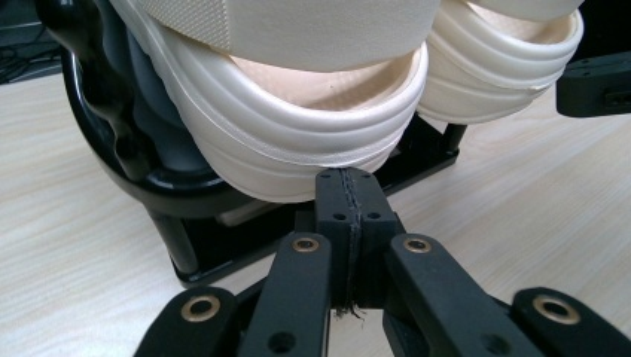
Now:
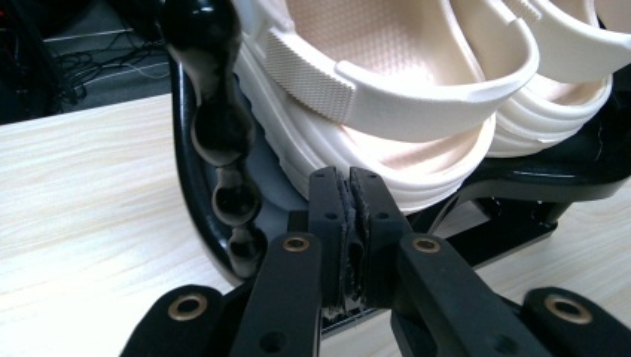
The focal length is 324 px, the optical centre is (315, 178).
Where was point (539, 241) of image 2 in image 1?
[445, 168]
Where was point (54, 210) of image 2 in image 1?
out of view
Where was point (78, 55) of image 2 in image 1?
[1, 50]
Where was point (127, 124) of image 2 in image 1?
[46, 98]
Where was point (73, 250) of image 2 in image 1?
out of view
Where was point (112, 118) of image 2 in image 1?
[29, 93]
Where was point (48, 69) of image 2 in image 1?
out of view
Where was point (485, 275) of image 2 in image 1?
[396, 200]
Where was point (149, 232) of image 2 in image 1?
[74, 193]
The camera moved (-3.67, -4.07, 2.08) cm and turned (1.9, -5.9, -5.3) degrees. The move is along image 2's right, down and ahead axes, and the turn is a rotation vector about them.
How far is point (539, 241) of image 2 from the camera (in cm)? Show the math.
Match in image 1: (445, 168)
Lens distortion: small
With the camera's turn undone = (445, 168) rotated by (-1.9, 5.9, 5.3) degrees = (485, 193)
Parallax in x = 485 - 539 = -54 px
Pixels from centre = 485 - 315 = 170 px
Depth = (focal length × move right - pixels from centre × move ahead) / parallax = (324 × (-3.67) - 170 × 2.08) / (-54) = (-1189.08 - 353.6) / (-54) = -1542.68 / (-54) = 28.6 cm
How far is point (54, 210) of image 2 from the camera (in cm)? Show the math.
Match in image 1: out of view, so can't triangulate
Depth ≈ 28.2 cm
